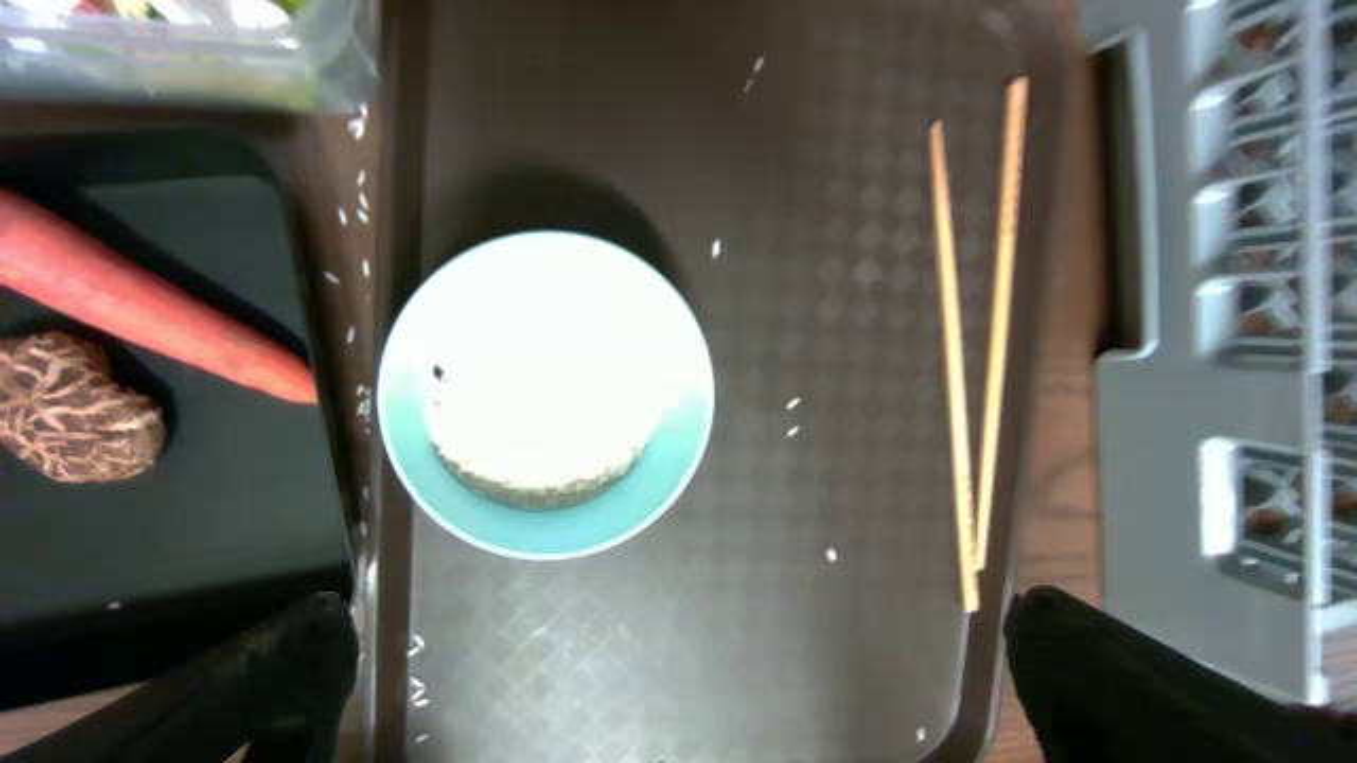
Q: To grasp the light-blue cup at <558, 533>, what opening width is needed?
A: 12 centimeters
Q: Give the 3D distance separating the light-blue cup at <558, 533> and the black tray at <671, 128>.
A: 18 centimeters
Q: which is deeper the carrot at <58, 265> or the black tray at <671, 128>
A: the black tray
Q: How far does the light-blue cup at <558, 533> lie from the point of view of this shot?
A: 27 centimeters
